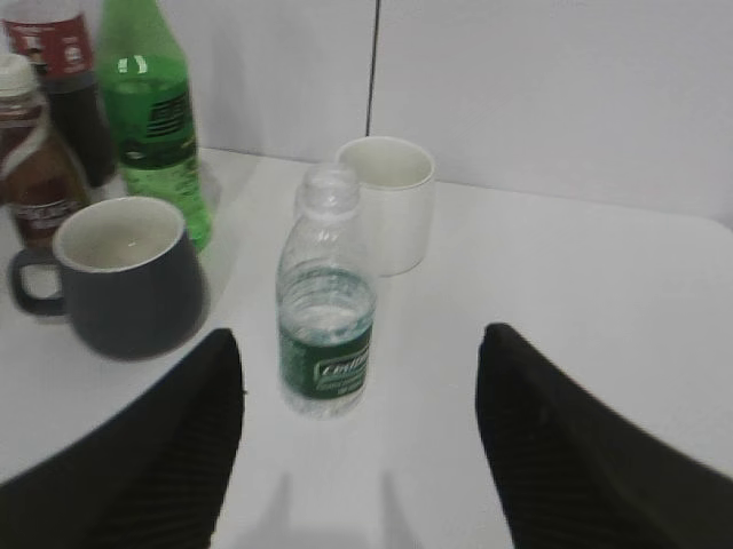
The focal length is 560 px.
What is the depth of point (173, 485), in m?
0.081
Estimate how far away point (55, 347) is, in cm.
38.6
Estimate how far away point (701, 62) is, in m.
0.464
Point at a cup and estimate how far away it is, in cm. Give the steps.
Position in the image: (123, 254)
Endpoints: (26, 312), (196, 255)
Size in the image = sqrt((196 - 26)^2 + (312 - 255)^2) = 179 px
Physical size ≈ 12.0 cm
Distance from the camera = focal length * physical size / size in the image = 560 * 12.0 / 179 = 37.5 cm
